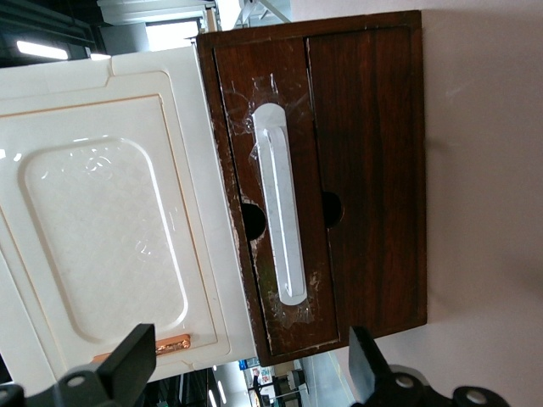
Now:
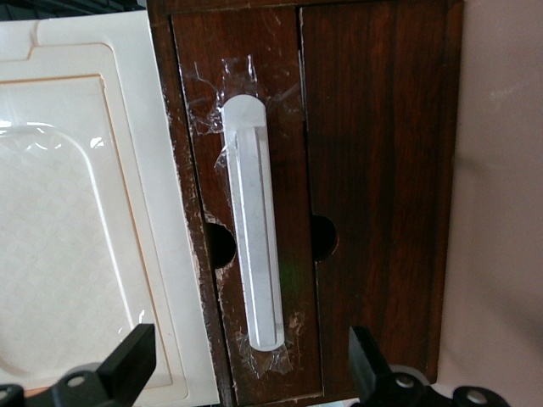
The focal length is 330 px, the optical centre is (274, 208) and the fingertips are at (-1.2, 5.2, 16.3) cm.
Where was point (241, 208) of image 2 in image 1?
[274, 187]
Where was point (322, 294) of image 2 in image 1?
[334, 255]
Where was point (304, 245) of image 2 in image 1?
[318, 216]
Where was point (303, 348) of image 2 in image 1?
[321, 302]
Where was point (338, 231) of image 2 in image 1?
[343, 203]
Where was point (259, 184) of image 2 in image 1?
[287, 167]
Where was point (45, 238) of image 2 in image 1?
[114, 225]
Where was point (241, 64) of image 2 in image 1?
[265, 81]
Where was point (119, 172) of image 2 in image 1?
[173, 169]
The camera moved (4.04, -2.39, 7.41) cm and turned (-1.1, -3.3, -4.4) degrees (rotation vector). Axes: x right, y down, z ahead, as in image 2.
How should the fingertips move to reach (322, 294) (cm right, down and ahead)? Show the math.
Same point in image 1: (334, 255)
Lens distortion: small
Without the rotation = (334, 255) rotated by (1.1, 3.3, 4.4) degrees = (350, 254)
Shift in y = 254 − 294 = -40 px
Pixels from centre = 254 − 208 = 46 px
Depth = (focal length × move down − pixels from centre × move ahead) ÷ shift = (330 × (-2.39) − 46 × 7.41) ÷ (-40) = (-788.7 − 340.86) ÷ (-40) = -1129.56 ÷ (-40) = 28.2 cm
Right of the camera = (x − centre x) × depth ÷ focal length = (322 − 274) × 28.2 ÷ 330 = 4.1 cm
Down from the camera = (y − centre y) × depth ÷ focal length = (294 − 208) × 28.2 ÷ 330 = 7.3 cm
Offset = (right, down, depth) − fingertips = (4.1, 7.3, 28.2) − (-1.2, 5.2, 16.3) = (5.3, 2.1, 11.9) cm
Would closing now pinch that exact spot? no
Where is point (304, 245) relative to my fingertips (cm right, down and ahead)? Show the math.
Same point in image 1: (318, 216)
Lens distortion: small
Without the rotation = (318, 216) rotated by (1.1, 3.3, 4.4) degrees = (337, 214)
Shift in x = 337 − 304 = 33 px
Pixels from centre = 337 − 274 = 63 px
Depth = (focal length × move right − pixels from centre × move ahead) ÷ shift = (330 × 4.04 − 63 × 7.41) ÷ 33 = (1333.2 − 466.83) ÷ 33 = 866.37 ÷ 33 = 26.3 cm
Right of the camera = (x − centre x) × depth ÷ focal length = (304 − 274) × 26.3 ÷ 330 = 2.4 cm
Down from the camera = (y − centre y) × depth ÷ focal length = (245 − 208) × 26.3 ÷ 330 = 2.9 cm
Offset = (right, down, depth) − fingertips = (2.4, 2.9, 26.3) − (-1.2, 5.2, 16.3) = (3.6, -2.3, 10.0) cm
Would closing now pinch that exact spot? no
